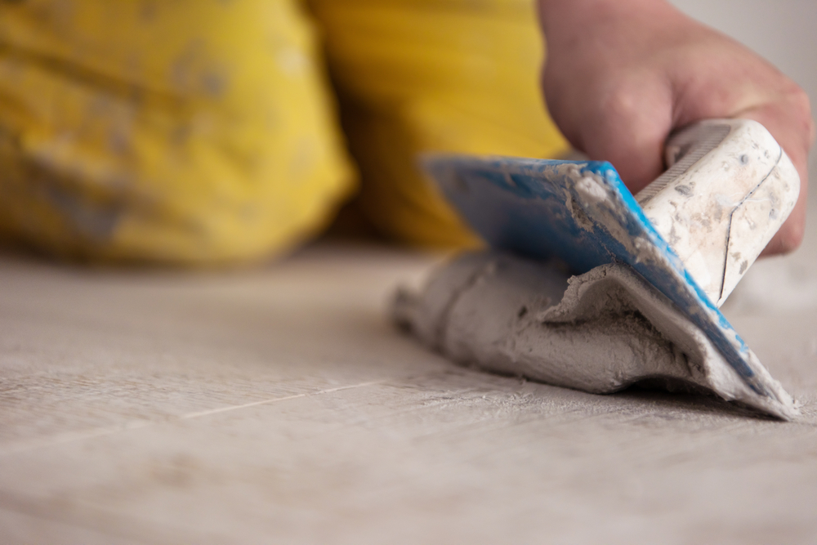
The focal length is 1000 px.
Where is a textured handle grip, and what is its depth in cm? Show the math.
Position in the image: (721, 199)
Edge pixels: (699, 286), (740, 119)
Size in the image = √((740 − 699)² + (286 − 119)²) = 172 px
Actual size ≈ 6.2 cm
Distance from the camera = focal length × actual size ÷ size in the image = 1000 × 6.2 ÷ 172 = 36.0 cm
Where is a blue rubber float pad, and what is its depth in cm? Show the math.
Position in the image: (579, 230)
Edge pixels: (425, 157), (775, 397)
Size in the image = √((775 − 425)² + (397 − 157)²) = 424 px
Actual size ≈ 15.4 cm
Distance from the camera = focal length × actual size ÷ size in the image = 1000 × 15.4 ÷ 424 = 36.3 cm
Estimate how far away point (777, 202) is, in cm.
37.1
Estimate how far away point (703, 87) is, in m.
0.421
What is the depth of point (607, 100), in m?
0.424
